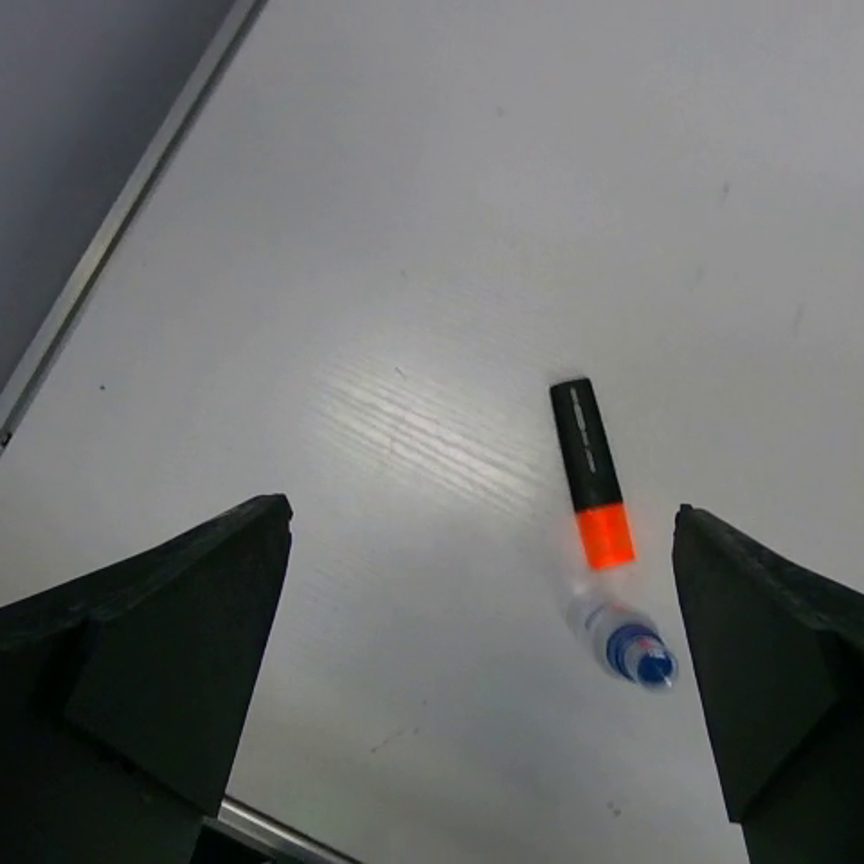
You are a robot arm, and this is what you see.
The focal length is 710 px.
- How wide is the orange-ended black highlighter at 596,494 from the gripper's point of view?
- 0.026 m
